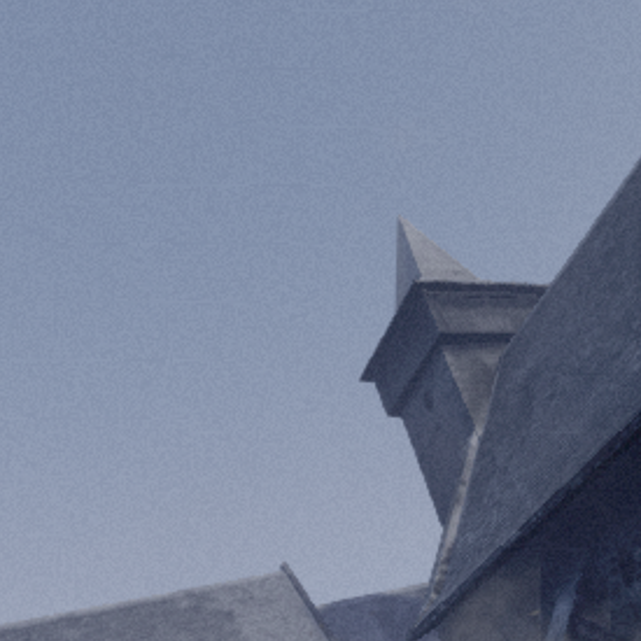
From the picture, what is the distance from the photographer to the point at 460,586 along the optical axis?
1300 centimetres

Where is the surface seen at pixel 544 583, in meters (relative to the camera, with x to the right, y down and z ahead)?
(3.63, 4.20, 11.93)

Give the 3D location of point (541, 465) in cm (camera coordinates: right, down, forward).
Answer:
(384, 246, 1268)

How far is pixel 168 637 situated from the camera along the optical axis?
2427 centimetres

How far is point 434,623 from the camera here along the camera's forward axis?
14.3 meters

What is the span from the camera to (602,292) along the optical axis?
1368cm

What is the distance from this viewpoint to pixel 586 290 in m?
14.8

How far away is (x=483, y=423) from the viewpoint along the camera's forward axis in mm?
18159

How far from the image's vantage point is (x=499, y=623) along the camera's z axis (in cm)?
1307

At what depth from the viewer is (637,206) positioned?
13.9m

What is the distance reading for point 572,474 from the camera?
1061 centimetres

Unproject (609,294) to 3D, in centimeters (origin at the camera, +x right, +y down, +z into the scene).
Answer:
(528, -48, 1322)

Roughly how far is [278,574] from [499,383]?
13578 millimetres

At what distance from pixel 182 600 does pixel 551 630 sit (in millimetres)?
17859
